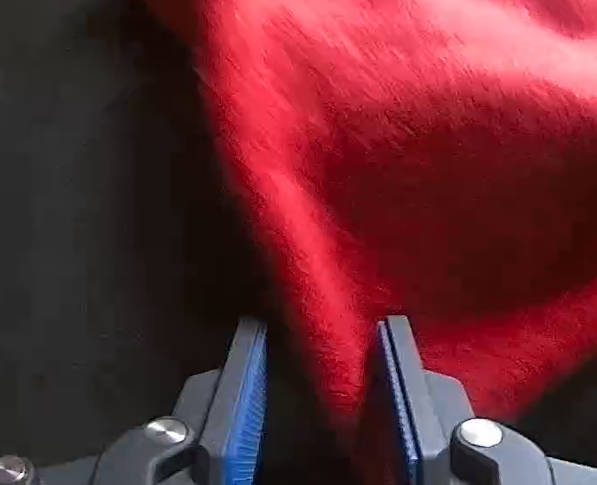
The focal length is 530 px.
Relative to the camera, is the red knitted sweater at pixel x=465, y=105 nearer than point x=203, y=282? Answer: yes
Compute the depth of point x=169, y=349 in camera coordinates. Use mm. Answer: about 161mm
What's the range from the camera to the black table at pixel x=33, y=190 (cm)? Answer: about 17.0cm
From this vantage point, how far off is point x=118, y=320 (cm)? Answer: about 16.1cm
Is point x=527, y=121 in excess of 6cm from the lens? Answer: yes
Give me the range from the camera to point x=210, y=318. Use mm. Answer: about 168mm
